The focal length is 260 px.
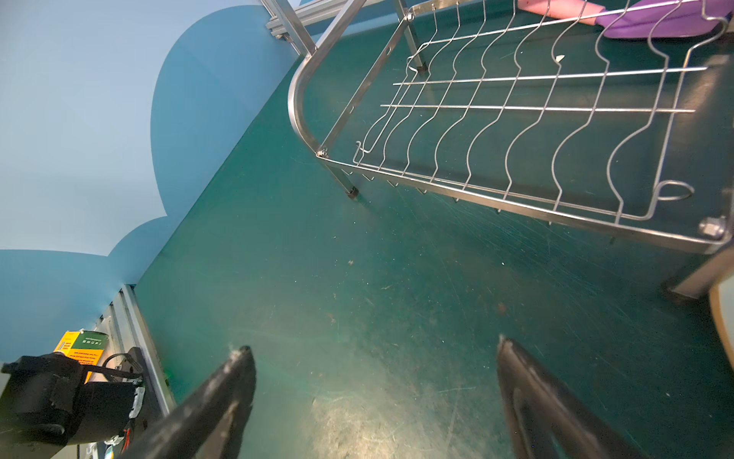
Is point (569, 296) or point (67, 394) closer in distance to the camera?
point (569, 296)

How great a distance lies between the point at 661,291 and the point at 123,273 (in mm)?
853

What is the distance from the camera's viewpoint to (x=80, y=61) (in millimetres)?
463

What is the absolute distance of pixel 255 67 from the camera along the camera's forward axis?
26.72 inches

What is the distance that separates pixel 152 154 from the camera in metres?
0.563

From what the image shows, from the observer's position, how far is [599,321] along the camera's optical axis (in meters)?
0.184

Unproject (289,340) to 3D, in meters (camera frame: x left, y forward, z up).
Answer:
(0.094, 0.303, -0.143)

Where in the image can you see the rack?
(476, 194)

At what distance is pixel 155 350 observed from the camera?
421 mm

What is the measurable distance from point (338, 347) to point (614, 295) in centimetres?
23.9

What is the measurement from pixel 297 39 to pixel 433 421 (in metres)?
0.343

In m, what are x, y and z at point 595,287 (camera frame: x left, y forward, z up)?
(-0.169, 0.193, -0.055)

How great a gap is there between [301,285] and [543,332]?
0.260m

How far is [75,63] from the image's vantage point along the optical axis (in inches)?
18.11

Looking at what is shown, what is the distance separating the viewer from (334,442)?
0.230 meters

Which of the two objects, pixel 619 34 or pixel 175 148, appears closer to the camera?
pixel 619 34

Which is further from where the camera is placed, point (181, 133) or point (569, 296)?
point (181, 133)

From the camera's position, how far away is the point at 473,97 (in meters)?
0.334
